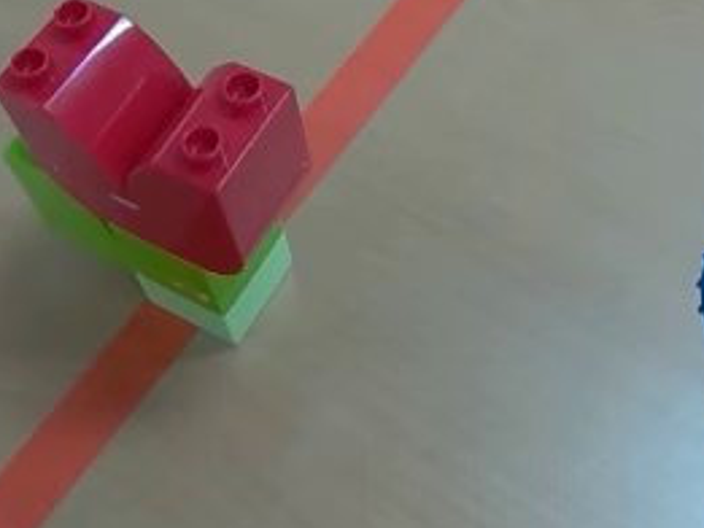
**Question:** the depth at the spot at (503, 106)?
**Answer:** 35.0cm.

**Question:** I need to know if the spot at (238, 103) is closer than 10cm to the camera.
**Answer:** No.

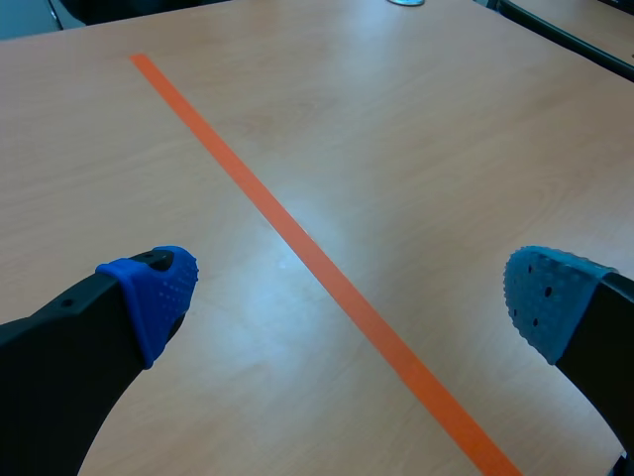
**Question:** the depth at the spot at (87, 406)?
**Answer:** 7.6cm.

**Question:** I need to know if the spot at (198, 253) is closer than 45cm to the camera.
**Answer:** Yes.

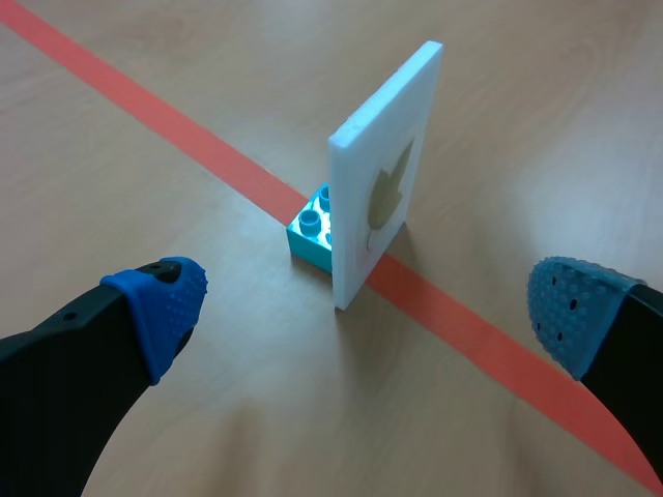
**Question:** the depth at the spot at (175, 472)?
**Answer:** 14.0cm.

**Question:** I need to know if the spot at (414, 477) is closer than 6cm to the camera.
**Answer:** No.

